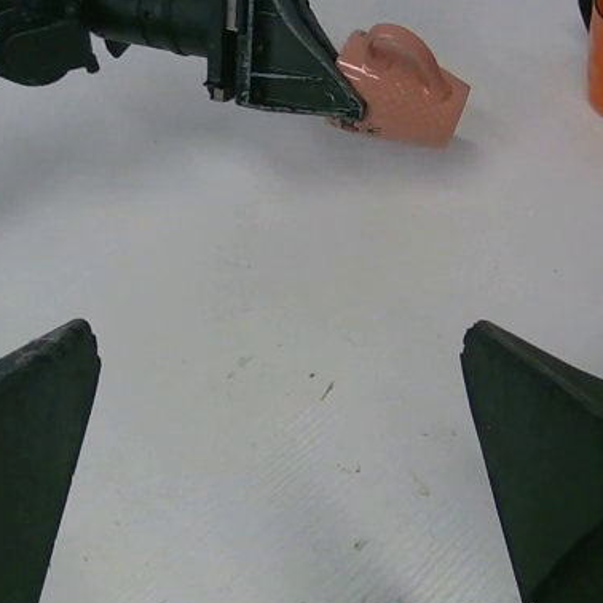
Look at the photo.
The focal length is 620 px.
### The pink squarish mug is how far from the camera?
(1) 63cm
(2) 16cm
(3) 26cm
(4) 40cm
(4)

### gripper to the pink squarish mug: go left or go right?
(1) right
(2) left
(1)

